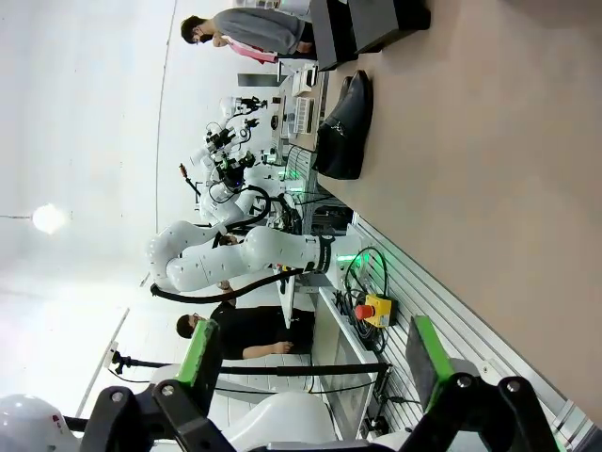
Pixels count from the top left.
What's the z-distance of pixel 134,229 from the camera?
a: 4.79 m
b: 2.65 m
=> a: 4.79 m
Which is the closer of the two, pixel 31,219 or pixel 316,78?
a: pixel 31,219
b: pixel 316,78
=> b: pixel 316,78
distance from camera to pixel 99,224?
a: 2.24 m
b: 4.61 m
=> b: 4.61 m
